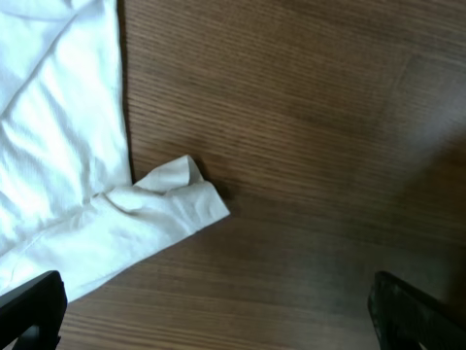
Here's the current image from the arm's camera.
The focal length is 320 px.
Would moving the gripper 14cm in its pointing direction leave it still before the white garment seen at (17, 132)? no
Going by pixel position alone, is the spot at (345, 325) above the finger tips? no
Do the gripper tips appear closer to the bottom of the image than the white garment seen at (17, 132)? yes
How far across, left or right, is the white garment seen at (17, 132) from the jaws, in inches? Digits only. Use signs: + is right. -4.2
